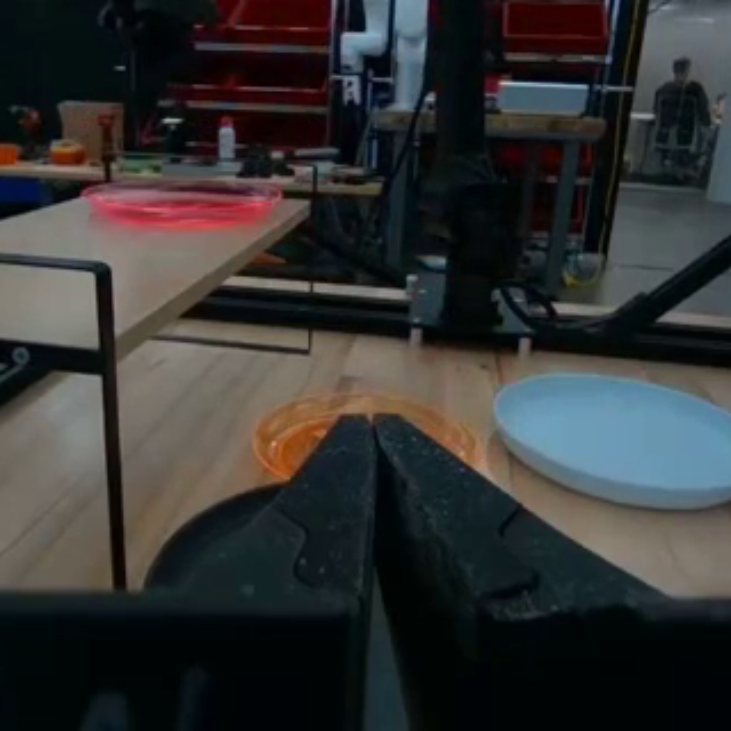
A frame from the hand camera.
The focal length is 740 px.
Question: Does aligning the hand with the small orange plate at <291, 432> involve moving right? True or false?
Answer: false

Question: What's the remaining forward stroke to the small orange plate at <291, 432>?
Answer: approximately 39.5 cm

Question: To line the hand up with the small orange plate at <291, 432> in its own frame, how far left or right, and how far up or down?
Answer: left: 2.8 cm, down: 20.5 cm

